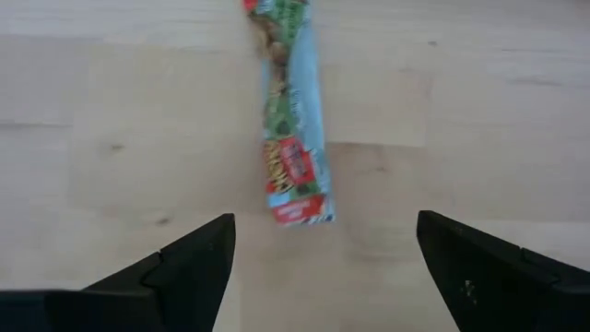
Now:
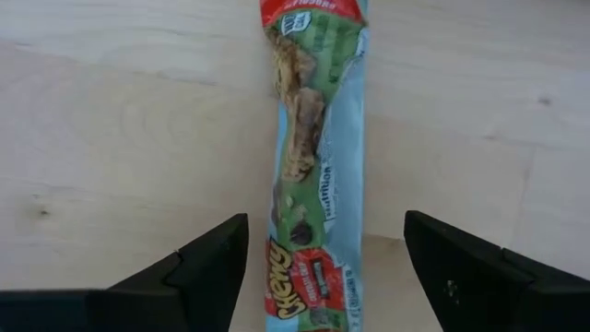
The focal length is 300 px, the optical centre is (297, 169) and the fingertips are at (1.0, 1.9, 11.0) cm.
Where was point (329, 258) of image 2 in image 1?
[302, 145]
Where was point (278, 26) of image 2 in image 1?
[254, 9]
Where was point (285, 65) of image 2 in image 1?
[262, 32]
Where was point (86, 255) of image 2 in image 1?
[146, 173]
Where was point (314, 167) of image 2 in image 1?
[287, 89]
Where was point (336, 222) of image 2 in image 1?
[304, 128]
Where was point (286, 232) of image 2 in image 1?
[274, 130]
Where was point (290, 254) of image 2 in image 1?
[277, 142]
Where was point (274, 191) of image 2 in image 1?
[264, 107]
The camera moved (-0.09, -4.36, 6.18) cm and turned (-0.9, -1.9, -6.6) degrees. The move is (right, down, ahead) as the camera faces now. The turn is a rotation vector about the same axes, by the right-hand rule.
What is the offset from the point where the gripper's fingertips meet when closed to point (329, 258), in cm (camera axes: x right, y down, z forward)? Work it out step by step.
In image 1: (302, 145)
Lens distortion: small
Without the rotation = (302, 145) rotated by (0.9, 1.9, 6.6) degrees = (315, 142)
Shift in y = 142 - 258 = -116 px
Pixels from centre = 142 - 169 = -27 px
Depth = (focal length · move down - pixels from centre · move ahead) / shift = (300 · (-4.36) - (-27) · 6.18) / (-116) = (-1308 - (-166.86)) / (-116) = -1141.14 / (-116) = 9.8 cm
Right of the camera = (x - centre x) · depth / focal length = (329 - 297) · 9.8 / 300 = 1.0 cm
Down from the camera = (y - centre y) · depth / focal length = (258 - 169) · 9.8 / 300 = 2.9 cm
Offset = (right, down, depth) - fingertips = (1.0, 2.9, 9.8) - (1.0, 1.9, 11.0) = (0.0, 1.0, -1.2) cm
Between the fingers? yes
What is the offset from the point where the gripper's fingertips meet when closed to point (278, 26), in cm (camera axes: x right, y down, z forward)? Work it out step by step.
In image 1: (254, 9)
Lens distortion: small
Without the rotation = (254, 9) rotated by (0.9, 1.9, 6.6) degrees = (283, 0)
Shift in y = 0 - 26 = -26 px
Pixels from centre = 0 - 169 = -169 px
Depth = (focal length · move down - pixels from centre · move ahead) / shift = (300 · (-4.36) - (-169) · 6.18) / (-26) = (-1308 - (-1044.42)) / (-26) = -263.58 / (-26) = 10.1 cm
Right of the camera = (x - centre x) · depth / focal length = (278 - 297) · 10.1 / 300 = -0.6 cm
Down from the camera = (y - centre y) · depth / focal length = (26 - 169) · 10.1 / 300 = -4.8 cm
Offset = (right, down, depth) - fingertips = (-0.6, -4.8, 10.1) - (1.0, 1.9, 11.0) = (-1.6, -6.7, -0.9) cm
Between the fingers? no
